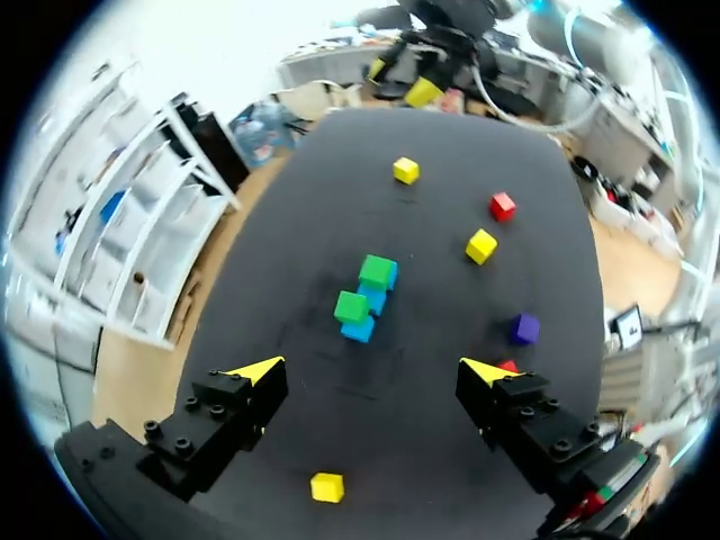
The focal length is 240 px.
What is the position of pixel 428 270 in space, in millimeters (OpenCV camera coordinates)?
(79, -6, 324)

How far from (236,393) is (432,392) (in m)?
0.247

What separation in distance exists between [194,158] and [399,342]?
1.548 m

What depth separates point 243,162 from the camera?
1.559 metres

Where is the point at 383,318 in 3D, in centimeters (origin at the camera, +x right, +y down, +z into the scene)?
(1.6, 5.7, 30.3)

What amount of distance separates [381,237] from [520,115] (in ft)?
5.953

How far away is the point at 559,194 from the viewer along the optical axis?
1.158 feet

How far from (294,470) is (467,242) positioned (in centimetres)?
41.2

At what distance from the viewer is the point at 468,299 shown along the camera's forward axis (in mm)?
296

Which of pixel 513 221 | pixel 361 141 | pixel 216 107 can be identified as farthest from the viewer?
pixel 216 107

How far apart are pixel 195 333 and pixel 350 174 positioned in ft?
1.380

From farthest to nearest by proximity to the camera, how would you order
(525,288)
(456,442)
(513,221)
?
(513,221) → (525,288) → (456,442)

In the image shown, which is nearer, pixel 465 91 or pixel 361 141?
pixel 361 141

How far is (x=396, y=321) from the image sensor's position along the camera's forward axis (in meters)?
0.299

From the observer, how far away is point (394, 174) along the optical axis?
1.368 ft

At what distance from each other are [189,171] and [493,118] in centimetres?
228.4

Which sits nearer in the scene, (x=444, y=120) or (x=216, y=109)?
(x=444, y=120)

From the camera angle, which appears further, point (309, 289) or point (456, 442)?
point (309, 289)

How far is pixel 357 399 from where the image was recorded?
0.860ft

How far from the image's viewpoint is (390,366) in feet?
0.904

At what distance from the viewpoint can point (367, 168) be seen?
1.428ft

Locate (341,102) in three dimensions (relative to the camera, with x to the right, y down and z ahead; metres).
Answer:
(-0.185, -1.079, 1.193)

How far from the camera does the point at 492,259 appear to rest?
0.316 m
